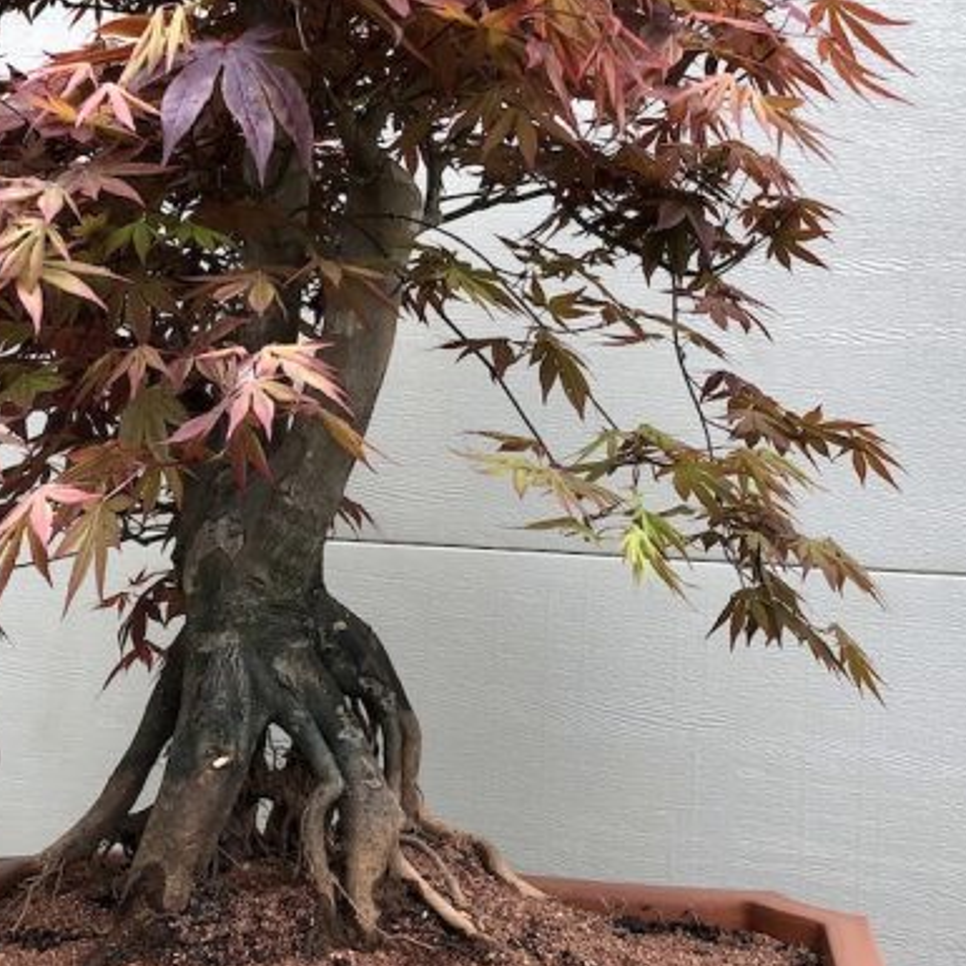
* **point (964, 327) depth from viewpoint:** 2.05 metres
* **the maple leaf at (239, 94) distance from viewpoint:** 1.39 metres
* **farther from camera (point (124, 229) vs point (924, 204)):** Point (924, 204)
